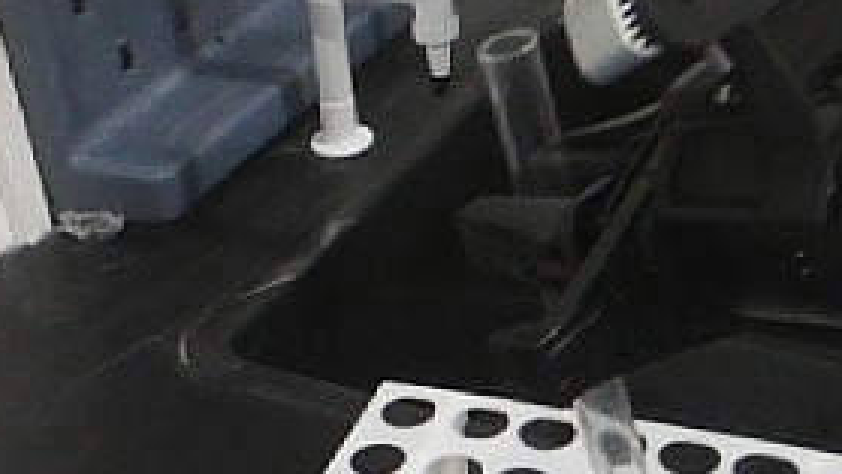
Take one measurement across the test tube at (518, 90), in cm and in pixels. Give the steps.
Physical size ≈ 3.8 cm
Edges: (504, 30), (533, 153)
Size in pixels = √((533 - 504)² + (153 - 30)²) = 126 px
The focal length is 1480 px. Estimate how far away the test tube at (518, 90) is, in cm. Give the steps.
Distance = focal length · physical size / size in pixels = 1480 · 3.8 / 126 = 44.6 cm
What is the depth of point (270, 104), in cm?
103.5
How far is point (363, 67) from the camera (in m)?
1.14
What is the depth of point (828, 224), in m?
0.36
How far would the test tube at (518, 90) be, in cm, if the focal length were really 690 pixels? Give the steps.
Distance = focal length · physical size / size in pixels = 690 · 3.8 / 126 = 20.8 cm
